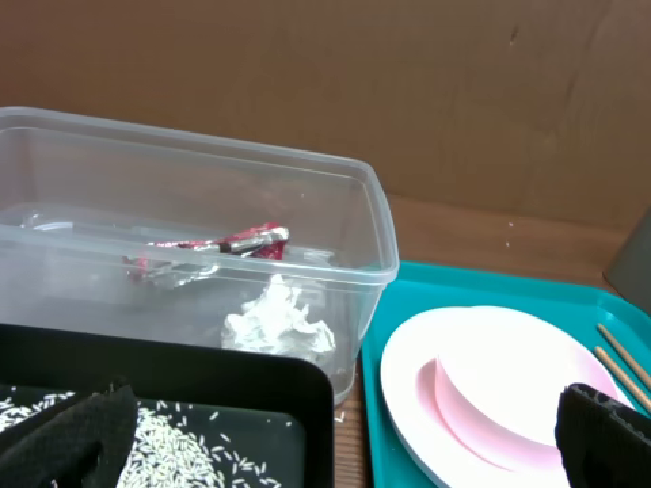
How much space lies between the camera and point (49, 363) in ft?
0.873

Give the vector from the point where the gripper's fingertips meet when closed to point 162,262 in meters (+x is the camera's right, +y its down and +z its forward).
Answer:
(-0.091, -0.024, 0.146)

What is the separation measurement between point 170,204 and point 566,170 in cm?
52.5

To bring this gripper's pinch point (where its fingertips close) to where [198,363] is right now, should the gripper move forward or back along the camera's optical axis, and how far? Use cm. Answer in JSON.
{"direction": "forward", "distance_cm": 17.2}

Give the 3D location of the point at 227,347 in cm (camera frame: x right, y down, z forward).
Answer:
(-6.2, 6.6, 28.3)

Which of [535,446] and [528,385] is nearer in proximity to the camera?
[535,446]

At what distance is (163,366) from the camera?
26.8 cm

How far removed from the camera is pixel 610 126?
573 mm

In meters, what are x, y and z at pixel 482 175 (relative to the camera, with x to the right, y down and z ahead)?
(0.222, -0.097, 0.612)

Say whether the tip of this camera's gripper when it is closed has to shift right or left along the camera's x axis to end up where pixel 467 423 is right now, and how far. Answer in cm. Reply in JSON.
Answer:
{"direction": "right", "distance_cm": 8.2}

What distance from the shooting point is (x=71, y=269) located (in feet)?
0.815

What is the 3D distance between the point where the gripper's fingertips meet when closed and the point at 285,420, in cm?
20.1

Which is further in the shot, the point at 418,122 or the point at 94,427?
the point at 418,122

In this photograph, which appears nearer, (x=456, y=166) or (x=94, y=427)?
(x=94, y=427)

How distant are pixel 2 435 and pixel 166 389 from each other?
221 mm

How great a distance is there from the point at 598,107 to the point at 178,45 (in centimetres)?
54.2

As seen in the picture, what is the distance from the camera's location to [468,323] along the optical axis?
1.058 feet

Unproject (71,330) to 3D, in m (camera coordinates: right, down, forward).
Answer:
(-0.153, 0.052, 0.272)

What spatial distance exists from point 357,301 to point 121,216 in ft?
0.896

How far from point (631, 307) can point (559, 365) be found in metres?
0.193

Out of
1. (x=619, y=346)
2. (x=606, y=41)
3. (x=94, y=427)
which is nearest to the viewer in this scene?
(x=94, y=427)

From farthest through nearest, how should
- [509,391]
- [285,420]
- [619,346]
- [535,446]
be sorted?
[619,346] → [509,391] → [285,420] → [535,446]

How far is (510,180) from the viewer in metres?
0.617

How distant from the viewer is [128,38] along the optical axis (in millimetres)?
538

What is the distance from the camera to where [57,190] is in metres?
0.409

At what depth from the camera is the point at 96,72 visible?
1.835 ft

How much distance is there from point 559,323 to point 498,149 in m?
0.272
